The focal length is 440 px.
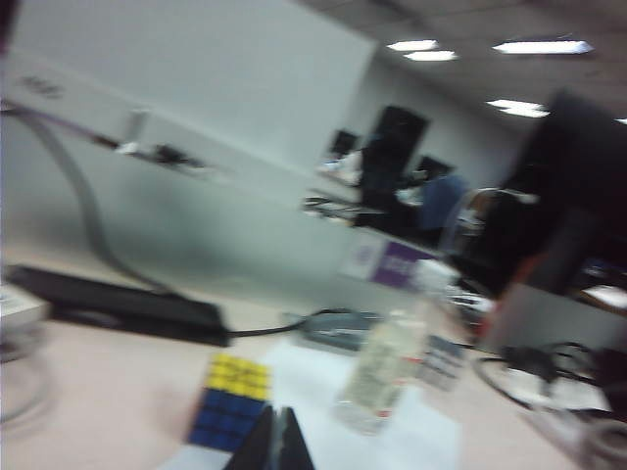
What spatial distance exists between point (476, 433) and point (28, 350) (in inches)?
21.19

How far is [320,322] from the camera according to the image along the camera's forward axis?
2.159ft

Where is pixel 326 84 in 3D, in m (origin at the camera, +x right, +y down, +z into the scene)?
(0.008, -0.259, 0.761)

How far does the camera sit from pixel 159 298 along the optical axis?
1.941 ft

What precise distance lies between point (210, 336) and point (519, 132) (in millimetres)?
6305

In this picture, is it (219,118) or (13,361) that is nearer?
(13,361)

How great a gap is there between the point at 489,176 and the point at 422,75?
1644mm

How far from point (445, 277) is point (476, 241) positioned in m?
0.706

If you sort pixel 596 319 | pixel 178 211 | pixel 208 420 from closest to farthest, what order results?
pixel 208 420 < pixel 178 211 < pixel 596 319

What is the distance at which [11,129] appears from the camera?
1.699ft

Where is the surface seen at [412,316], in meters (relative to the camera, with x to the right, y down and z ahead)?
(0.087, 0.077, 0.423)

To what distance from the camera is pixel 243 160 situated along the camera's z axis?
2.513 ft

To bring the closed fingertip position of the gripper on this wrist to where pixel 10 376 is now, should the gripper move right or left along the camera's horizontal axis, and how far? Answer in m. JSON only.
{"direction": "left", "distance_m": 0.252}

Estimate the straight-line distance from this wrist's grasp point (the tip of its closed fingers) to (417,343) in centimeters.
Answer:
35.3

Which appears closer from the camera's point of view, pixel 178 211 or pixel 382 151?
pixel 178 211

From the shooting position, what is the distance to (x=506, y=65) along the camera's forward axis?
5420 mm

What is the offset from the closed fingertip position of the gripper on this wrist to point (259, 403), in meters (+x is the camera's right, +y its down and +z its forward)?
(-0.045, 0.106, 0.287)

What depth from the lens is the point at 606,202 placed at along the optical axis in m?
1.082

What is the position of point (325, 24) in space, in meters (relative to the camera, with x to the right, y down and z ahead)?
(0.006, -0.345, 0.728)

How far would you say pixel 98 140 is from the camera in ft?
2.445

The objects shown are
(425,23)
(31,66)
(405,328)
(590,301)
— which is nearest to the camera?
(405,328)

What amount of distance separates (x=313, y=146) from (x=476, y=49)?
522.1cm

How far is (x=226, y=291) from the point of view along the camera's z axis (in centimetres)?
69.3

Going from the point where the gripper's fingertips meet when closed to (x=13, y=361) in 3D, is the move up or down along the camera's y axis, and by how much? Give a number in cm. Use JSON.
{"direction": "down", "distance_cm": 7.2}

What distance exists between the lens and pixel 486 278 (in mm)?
1110

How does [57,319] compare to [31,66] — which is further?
[31,66]

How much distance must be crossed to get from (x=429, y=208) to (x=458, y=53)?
121.04 inches
